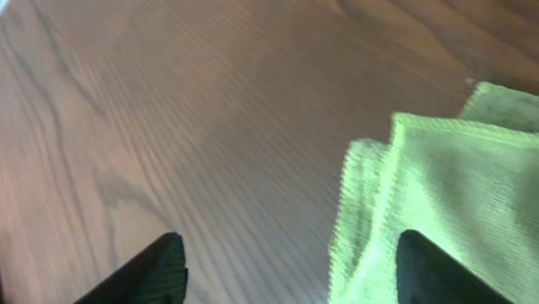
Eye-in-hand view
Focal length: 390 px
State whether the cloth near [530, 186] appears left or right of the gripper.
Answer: Right
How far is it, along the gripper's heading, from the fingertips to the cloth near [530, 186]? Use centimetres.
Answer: 3.2 centimetres
